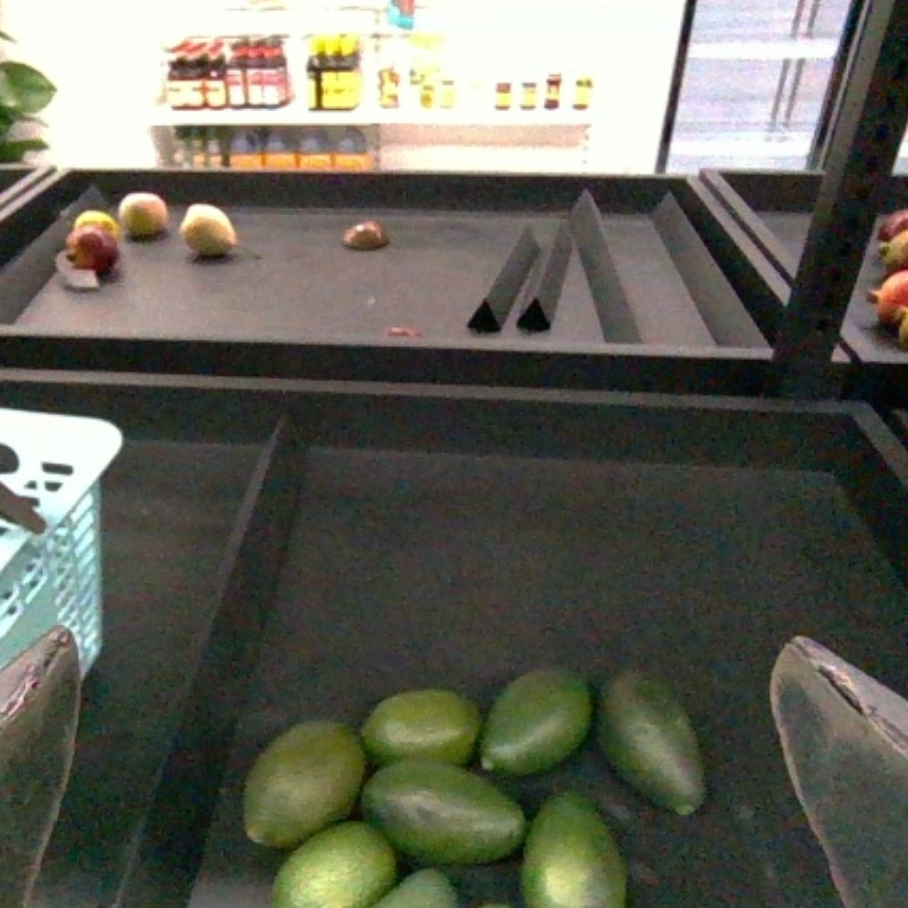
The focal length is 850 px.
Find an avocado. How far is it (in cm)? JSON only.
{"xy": [436, 813], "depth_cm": 50.4}
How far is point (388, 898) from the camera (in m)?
0.47
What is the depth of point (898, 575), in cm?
72.3
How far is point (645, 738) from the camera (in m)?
0.54
